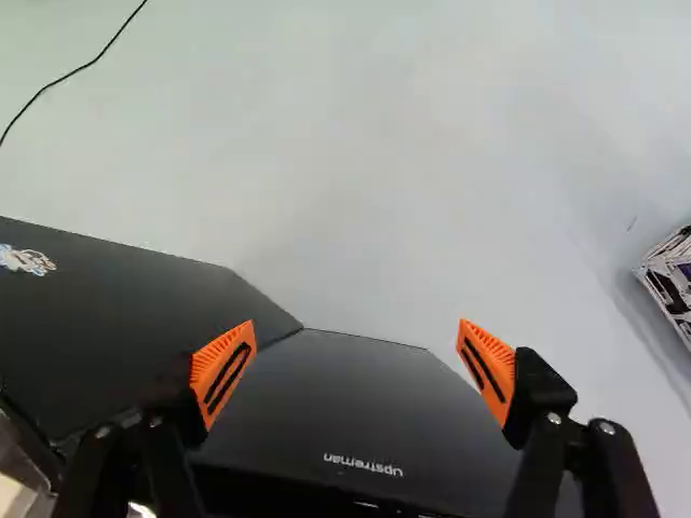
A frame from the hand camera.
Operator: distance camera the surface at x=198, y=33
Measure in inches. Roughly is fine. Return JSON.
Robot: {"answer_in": 47}
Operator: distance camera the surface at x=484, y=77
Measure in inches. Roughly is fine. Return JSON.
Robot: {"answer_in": 43}
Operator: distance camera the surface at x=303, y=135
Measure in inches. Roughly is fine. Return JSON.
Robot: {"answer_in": 43}
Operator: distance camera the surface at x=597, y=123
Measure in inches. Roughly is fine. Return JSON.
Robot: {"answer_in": 41}
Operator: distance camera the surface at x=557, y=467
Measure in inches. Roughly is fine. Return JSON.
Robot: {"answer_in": 3}
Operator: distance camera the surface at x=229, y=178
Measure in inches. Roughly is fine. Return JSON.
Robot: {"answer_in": 43}
